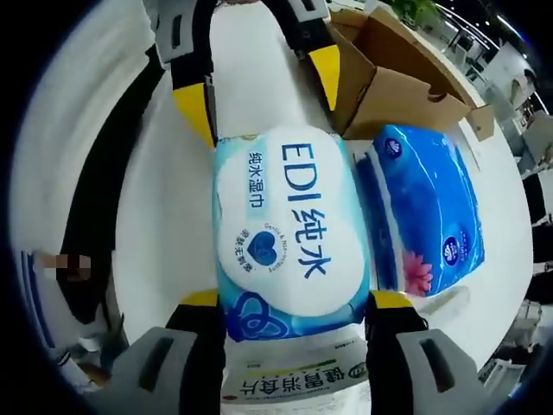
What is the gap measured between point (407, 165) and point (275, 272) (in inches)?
4.49

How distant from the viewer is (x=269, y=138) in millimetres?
103

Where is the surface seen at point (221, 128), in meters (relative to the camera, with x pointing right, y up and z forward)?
(-0.073, 0.088, 0.170)

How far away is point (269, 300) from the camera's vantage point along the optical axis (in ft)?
0.260

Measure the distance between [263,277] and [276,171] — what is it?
0.055 metres

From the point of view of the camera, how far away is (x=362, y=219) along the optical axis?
0.098 m

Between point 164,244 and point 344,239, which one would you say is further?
point 164,244

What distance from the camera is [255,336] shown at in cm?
7.9

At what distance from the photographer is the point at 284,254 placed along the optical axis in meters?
0.085

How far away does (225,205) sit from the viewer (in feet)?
0.297

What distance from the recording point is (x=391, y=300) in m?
0.080

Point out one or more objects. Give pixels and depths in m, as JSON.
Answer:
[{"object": "white tabletop", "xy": [160, 207], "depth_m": 0.145}, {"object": "wipes pack", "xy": [289, 238], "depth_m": 0.087}, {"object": "blue tissue pack", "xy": [428, 216], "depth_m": 0.098}, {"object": "cardboard box", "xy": [393, 73], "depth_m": 0.087}]

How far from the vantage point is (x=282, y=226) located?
0.290ft

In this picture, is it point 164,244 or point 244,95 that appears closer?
point 164,244

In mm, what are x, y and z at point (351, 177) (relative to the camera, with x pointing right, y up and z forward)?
(36, 20, 103)

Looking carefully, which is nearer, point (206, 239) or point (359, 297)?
point (359, 297)

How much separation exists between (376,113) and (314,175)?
100 mm

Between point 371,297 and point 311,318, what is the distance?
0.120ft
